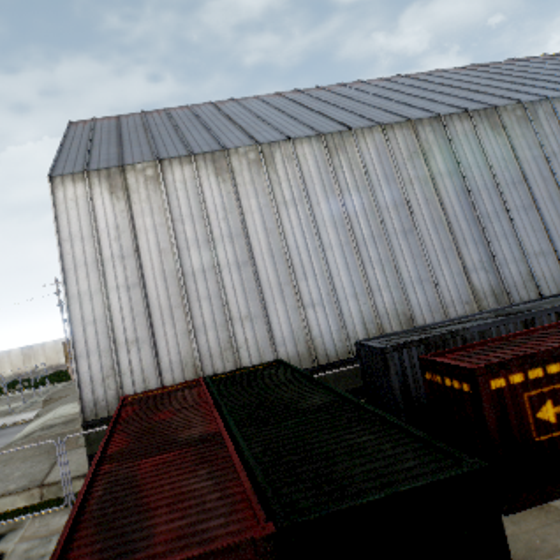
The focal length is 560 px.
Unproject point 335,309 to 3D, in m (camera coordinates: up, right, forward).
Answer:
(-1.03, 2.17, 22.58)

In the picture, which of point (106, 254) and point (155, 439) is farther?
point (106, 254)

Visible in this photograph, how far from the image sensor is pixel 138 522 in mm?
7731

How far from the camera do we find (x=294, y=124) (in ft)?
87.9

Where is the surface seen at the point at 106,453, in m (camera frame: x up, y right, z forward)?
(-3.44, -3.53, 11.67)

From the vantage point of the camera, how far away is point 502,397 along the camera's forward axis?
1217 cm

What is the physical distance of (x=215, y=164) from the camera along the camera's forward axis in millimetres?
23360

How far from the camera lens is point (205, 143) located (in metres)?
24.8

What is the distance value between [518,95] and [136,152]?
748 inches

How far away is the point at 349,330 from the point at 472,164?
9715mm

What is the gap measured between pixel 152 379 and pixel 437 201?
13979 millimetres

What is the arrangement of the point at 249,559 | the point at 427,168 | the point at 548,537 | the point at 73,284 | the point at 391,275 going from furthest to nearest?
1. the point at 427,168
2. the point at 391,275
3. the point at 73,284
4. the point at 548,537
5. the point at 249,559

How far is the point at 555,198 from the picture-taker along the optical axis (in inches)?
1000

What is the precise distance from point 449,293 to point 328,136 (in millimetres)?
8461

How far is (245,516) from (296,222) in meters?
17.0

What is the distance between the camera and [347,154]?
962 inches

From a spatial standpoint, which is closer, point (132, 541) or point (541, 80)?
point (132, 541)

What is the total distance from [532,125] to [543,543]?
68.1 feet

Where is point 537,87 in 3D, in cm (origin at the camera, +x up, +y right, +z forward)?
(1028, 1354, 2925)

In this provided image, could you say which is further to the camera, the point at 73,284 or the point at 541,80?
the point at 541,80

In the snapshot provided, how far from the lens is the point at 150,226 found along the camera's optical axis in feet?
73.1

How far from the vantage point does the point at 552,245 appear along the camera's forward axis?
2472cm

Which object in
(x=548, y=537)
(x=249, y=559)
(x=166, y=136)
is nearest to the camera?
(x=249, y=559)
